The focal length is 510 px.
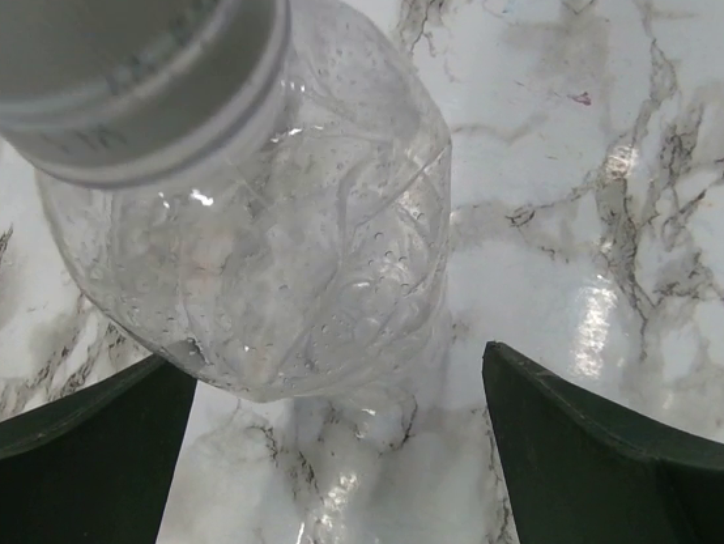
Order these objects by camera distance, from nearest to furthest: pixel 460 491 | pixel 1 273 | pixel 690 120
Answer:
pixel 460 491 → pixel 690 120 → pixel 1 273

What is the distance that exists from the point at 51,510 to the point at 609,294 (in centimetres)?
21.6

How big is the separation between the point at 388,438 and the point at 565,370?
0.08 meters

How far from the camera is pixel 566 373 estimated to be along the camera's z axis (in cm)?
21.7

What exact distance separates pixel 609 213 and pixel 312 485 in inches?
7.08

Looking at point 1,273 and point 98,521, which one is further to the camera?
point 1,273

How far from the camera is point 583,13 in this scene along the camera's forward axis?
26.5 cm

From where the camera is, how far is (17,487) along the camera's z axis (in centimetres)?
7.2

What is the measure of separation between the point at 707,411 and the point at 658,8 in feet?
0.65

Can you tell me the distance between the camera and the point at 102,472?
0.10 m

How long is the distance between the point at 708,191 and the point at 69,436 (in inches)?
10.29

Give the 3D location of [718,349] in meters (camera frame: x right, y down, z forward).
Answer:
(0.150, 0.033, 0.212)

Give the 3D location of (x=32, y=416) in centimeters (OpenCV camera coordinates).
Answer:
(-6.0, 2.6, 9.1)

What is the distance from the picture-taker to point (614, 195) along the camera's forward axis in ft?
0.77

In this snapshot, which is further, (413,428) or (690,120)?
(690,120)

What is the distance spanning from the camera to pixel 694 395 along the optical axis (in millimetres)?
208

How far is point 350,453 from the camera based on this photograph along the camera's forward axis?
0.715 feet

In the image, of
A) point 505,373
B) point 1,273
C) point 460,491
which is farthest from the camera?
point 1,273

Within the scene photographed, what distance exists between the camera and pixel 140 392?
11.1cm

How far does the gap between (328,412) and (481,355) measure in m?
0.07

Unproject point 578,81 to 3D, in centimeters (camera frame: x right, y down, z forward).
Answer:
(10.7, -9.4, 25.4)

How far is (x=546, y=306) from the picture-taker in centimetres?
22.6

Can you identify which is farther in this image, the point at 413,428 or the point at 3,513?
the point at 413,428
